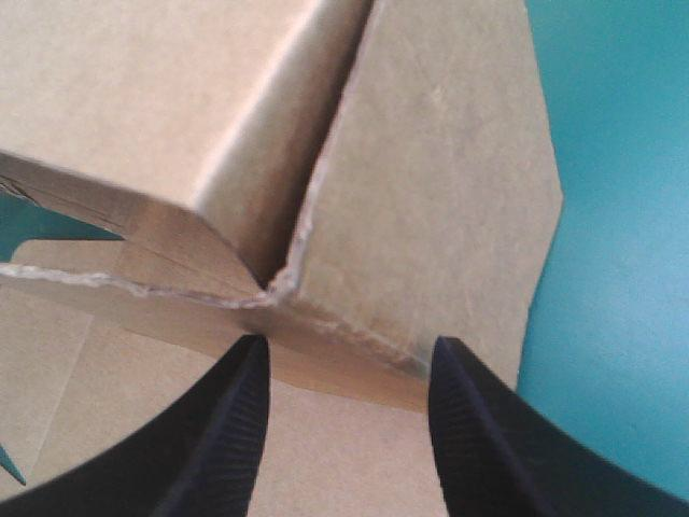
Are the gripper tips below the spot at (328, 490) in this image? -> no
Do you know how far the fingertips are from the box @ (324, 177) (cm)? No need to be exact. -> 6
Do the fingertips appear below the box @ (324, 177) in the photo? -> yes
